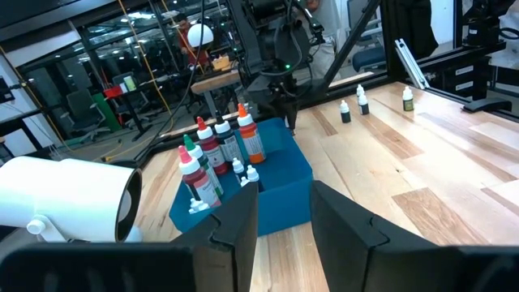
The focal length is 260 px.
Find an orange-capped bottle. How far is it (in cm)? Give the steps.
Position in the image: (249, 133)
Endpoints: (239, 104), (259, 162)
Size in the image = √((259 - 239)² + (162 - 104)²) = 61 px
Actual size ≈ 11.9 cm
Depth = focal length × actual size / size in the image = 260 × 11.9 / 61 = 50.7 cm
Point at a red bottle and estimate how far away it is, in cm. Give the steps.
Position in the image: (195, 178)
Endpoints: (186, 183), (205, 172)
Size in the image = √((205 - 186)² + (183 - 172)²) = 22 px
Actual size ≈ 3.1 cm
Depth = focal length × actual size / size in the image = 260 × 3.1 / 22 = 36.6 cm
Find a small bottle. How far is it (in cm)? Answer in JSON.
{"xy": [345, 109], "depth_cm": 57.0}
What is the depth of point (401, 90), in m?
0.650
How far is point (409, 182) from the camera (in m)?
0.351
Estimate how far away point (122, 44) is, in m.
3.602
